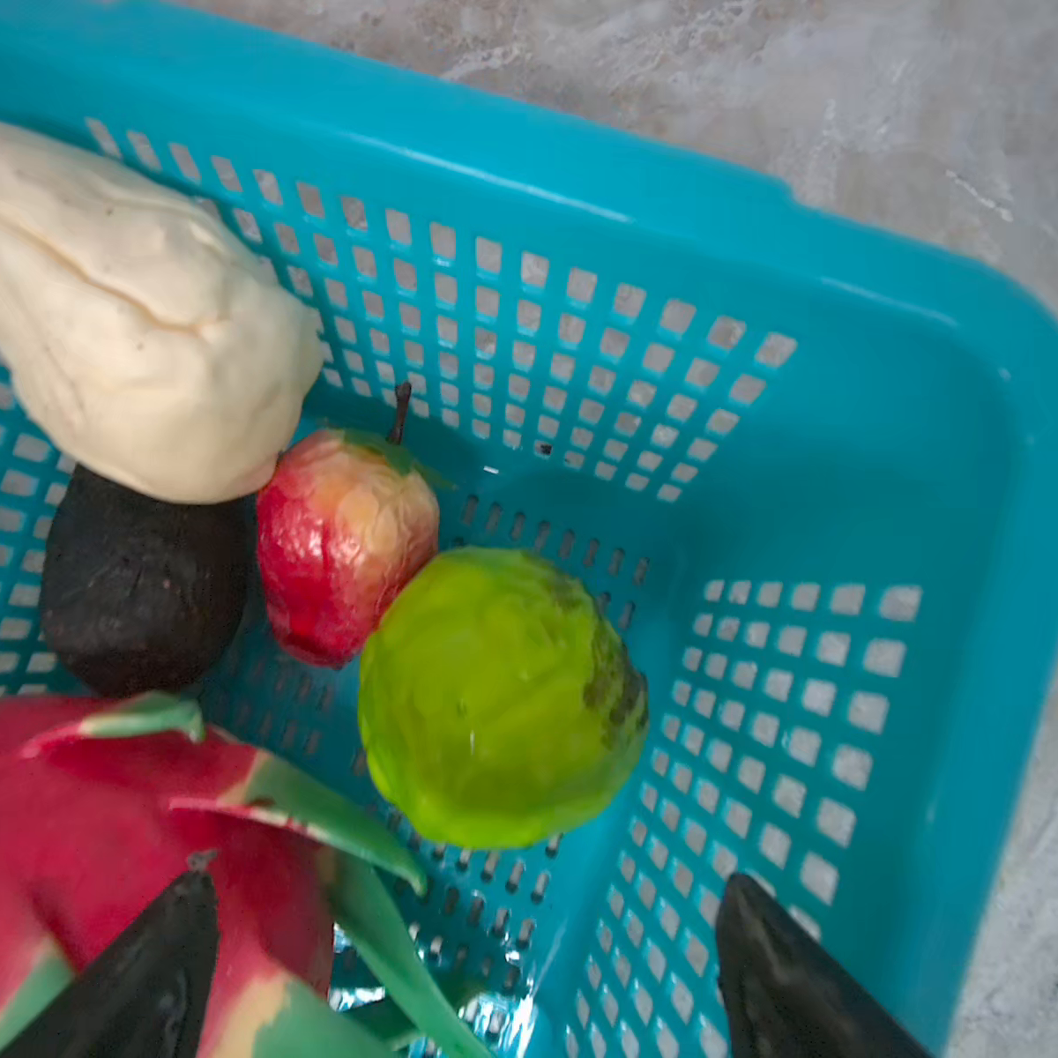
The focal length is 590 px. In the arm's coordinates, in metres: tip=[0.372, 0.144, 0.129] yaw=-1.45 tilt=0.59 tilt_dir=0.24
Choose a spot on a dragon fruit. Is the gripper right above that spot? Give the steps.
Dragon fruit: at (42, 809)
Spot straight below the gripper: (492, 820)
Gap right in the image ≈ -0.101 m
Gap up in the image ≈ 0.000 m
Image right, in the arm's axes = (cos(yaw), sin(yaw)) = (cos(-1.45), sin(-1.45)) = (0.121, -0.993)
Image up, in the arm's axes = (-sin(yaw), cos(yaw)) = (0.993, 0.121)
Move = gap right × image right + gap up × image up = -0.101 × (0.121, -0.993) + 0.000 × (0.993, 0.121) = (-0.012, 0.100) m
Goal = tip + move = (0.372, 0.144) + (-0.012, 0.100) = (0.360, 0.244) m
Distance to move = √((-0.012)² + 0.100²) = 0.101 m
Lined up (within 0.02 m)? 0.101 ≥ 0.02, so no
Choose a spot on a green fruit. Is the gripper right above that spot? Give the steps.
Green fruit: at (501, 699)
Spot straight below the gripper: (492, 820)
Gap right in the image ≈ 0.002 m
Gap up in the image ≈ 0.025 m
Image right, in the arm's axes = (cos(yaw), sin(yaw)) = (cos(-1.45), sin(-1.45)) = (0.121, -0.993)
Image up, in the arm's axes = (-sin(yaw), cos(yaw)) = (0.993, 0.121)
Move = gap right × image right + gap up × image up = 0.002 × (0.121, -0.993) + 0.025 × (0.993, 0.121) = (0.025, 0.001) m
Goal = tip + move = (0.372, 0.144) + (0.025, 0.001) = (0.397, 0.145) m
Distance to move = √(0.025² + 0.001²) = 0.025 m
Lined up (within 0.02 m)? 0.025 ≥ 0.02, so no
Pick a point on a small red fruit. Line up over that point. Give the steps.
Small red fruit: at (348, 509)
Spot straight below the gripper: (492, 820)
Gap right in the image ≈ -0.041 m
Gap up in the image ≈ 0.068 m
Image right, in the arm's axes = (cos(yaw), sin(yaw)) = (cos(-1.45), sin(-1.45)) = (0.121, -0.993)
Image up, in the arm's axes = (-sin(yaw), cos(yaw)) = (0.993, 0.121)
Move = gap right × image right + gap up × image up = -0.041 × (0.121, -0.993) + 0.068 × (0.993, 0.121) = (0.063, 0.049) m
Goal = tip + move = (0.372, 0.144) + (0.063, 0.049) = (0.435, 0.193) m
Distance to move = √(0.063² + 0.049²) = 0.080 m
Lined up before the move (within 0.02 m)? 0.080 ≥ 0.02, so no
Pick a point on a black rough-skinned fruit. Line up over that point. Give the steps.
Black rough-skinned fruit: at (148, 563)
Spot straight below the gripper: (492, 820)
Gap right in the image ≈ -0.098 m
Gap up in the image ≈ 0.055 m
Image right, in the arm's axes = (cos(yaw), sin(yaw)) = (cos(-1.45), sin(-1.45)) = (0.121, -0.993)
Image up, in the arm's axes = (-sin(yaw), cos(yaw)) = (0.993, 0.121)
Move = gap right × image right + gap up × image up = -0.098 × (0.121, -0.993) + 0.055 × (0.993, 0.121) = (0.043, 0.104) m
Goal = tip + move = (0.372, 0.144) + (0.043, 0.104) = (0.415, 0.248) m
Distance to move = √(0.043² + 0.104²) = 0.113 m
Lined up before the move (within 0.02 m)? 0.113 ≥ 0.02, so no
